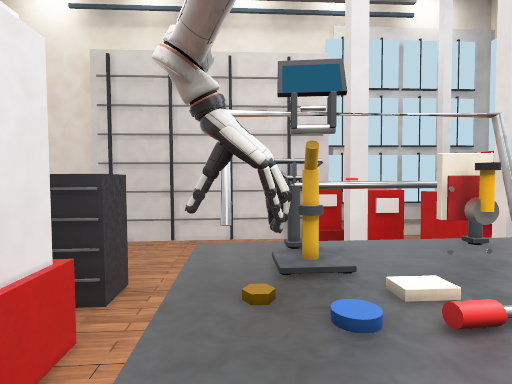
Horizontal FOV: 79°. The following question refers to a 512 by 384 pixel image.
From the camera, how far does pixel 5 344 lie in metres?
1.396

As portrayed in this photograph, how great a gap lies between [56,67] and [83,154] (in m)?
1.510

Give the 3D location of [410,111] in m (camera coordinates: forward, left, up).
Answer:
(5.537, -2.735, 1.425)

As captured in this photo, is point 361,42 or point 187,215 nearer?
point 361,42

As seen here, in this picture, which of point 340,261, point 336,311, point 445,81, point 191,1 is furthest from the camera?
point 445,81

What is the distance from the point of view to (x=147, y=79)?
17.103 ft

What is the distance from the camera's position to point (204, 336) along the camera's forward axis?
398 mm

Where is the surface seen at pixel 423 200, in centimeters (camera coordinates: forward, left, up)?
(350.0, -187.4, -9.5)

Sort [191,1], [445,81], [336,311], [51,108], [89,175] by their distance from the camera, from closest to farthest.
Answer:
[191,1] < [336,311] < [89,175] < [445,81] < [51,108]

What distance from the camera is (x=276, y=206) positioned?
54.3 centimetres

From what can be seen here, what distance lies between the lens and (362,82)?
2051 mm

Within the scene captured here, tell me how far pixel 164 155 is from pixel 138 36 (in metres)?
2.079

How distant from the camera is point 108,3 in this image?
17.278 feet

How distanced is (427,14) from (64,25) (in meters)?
6.313

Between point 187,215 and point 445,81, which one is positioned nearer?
point 445,81

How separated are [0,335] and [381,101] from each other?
18.848 ft

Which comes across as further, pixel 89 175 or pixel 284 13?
pixel 284 13

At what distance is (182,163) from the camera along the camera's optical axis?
17.346 ft

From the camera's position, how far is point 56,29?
523.1cm

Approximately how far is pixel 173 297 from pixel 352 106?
186.2 cm

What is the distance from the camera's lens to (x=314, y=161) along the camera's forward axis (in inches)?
26.13

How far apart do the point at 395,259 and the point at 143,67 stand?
5.436 meters

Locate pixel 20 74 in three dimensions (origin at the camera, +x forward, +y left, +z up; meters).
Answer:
(1.597, 1.203, 0.600)
